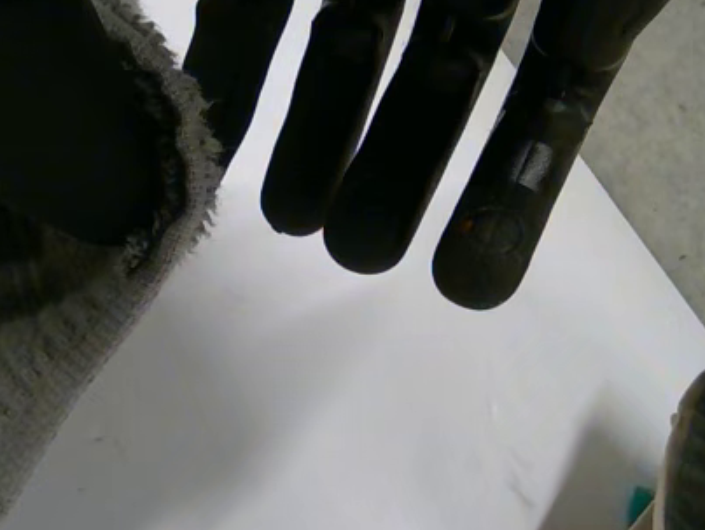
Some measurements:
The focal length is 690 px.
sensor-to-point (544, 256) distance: 468 millimeters
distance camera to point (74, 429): 185 millimeters
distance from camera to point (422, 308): 336 millimeters
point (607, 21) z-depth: 110 millimeters
